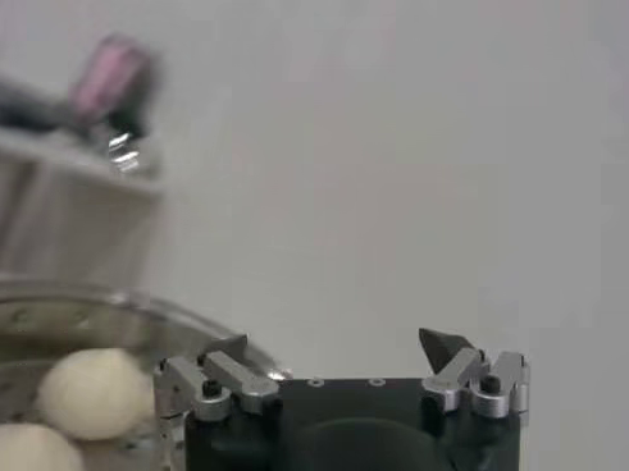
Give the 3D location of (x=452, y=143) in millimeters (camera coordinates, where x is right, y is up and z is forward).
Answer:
(185, 122, 564)

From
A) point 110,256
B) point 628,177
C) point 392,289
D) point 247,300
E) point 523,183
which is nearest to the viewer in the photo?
point 628,177

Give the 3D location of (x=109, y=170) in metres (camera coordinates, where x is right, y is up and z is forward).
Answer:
(-0.408, 0.128, 0.840)

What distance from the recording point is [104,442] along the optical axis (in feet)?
1.018

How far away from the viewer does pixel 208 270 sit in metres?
0.794

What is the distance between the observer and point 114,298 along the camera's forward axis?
0.366 metres

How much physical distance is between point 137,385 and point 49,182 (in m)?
1.230

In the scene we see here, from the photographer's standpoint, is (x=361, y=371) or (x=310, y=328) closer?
(x=361, y=371)

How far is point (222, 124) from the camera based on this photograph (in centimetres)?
86.0

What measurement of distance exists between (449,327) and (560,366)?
124 millimetres

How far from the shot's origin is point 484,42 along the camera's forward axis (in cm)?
57.2

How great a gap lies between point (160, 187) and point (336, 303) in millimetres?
532

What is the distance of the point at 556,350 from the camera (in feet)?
1.443

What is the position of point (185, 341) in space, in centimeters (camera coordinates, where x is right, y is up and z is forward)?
(-12.3, -10.0, 39.9)

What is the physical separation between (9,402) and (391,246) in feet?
1.457

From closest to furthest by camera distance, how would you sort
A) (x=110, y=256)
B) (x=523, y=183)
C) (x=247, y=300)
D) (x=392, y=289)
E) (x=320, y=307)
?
(x=523, y=183) < (x=392, y=289) < (x=320, y=307) < (x=247, y=300) < (x=110, y=256)

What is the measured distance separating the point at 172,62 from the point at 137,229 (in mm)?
418

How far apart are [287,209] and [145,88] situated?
0.610 meters

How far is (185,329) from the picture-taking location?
1.311ft

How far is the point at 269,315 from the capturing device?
0.682m

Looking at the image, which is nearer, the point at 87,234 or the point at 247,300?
the point at 247,300

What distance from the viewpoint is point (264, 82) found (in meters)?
0.813

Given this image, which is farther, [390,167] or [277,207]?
[277,207]
